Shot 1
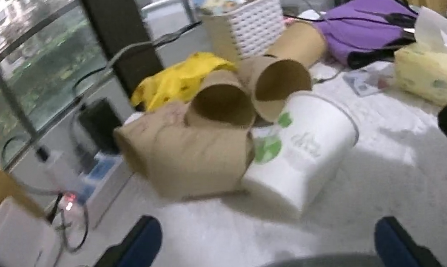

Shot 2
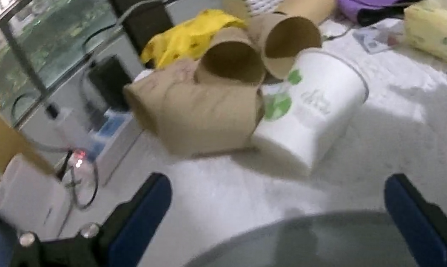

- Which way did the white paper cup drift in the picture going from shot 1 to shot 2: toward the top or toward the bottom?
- toward the top
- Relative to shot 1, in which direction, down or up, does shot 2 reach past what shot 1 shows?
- down
